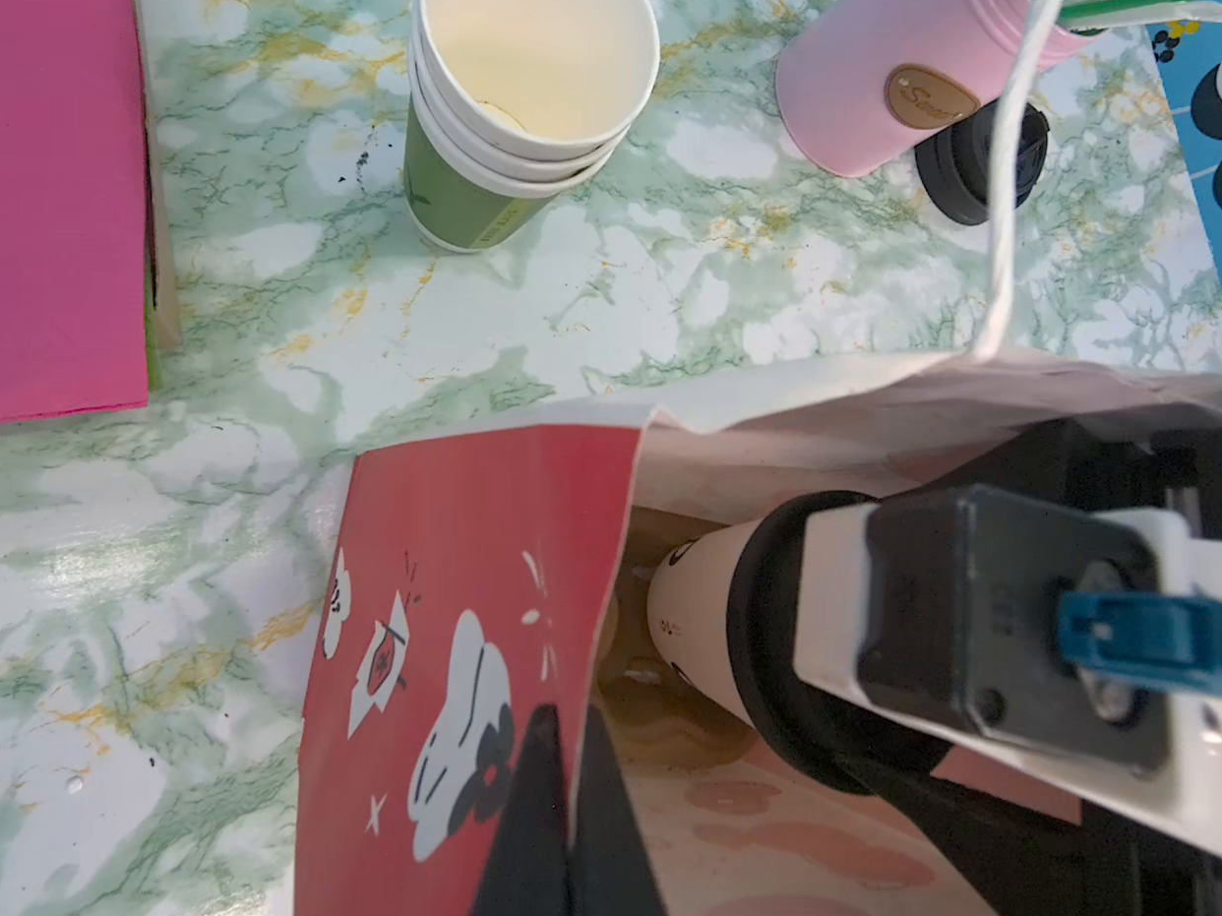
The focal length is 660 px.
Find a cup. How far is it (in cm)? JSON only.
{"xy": [536, 27], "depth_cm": 26.2}
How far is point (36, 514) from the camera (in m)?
0.272
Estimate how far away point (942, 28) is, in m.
0.355
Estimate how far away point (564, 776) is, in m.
0.078
